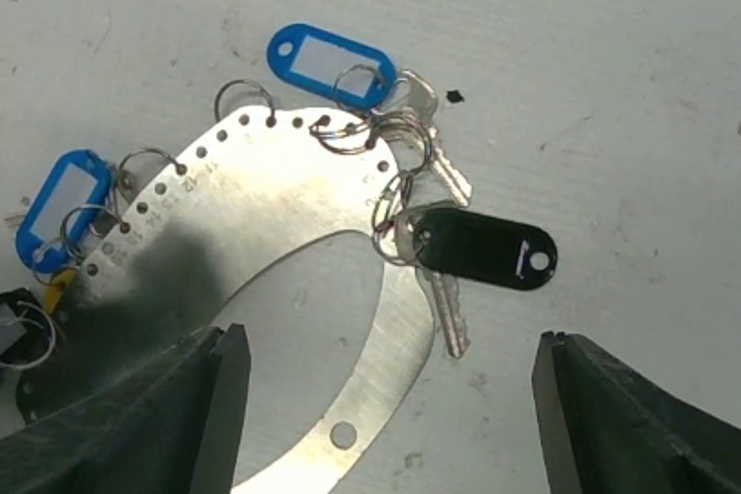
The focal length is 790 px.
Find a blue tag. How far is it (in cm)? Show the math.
Position in the image: (310, 53)
Endpoints: (270, 45), (391, 87)
Apparent size = sqrt((391 - 270)^2 + (87 - 45)^2) = 128 px
True size: about 4.8 cm
Distance = focal length * true size / apparent size = 790 * 4.8 / 128 = 29.6 cm
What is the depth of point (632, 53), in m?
0.270
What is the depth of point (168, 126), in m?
0.290
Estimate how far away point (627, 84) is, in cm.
26.9
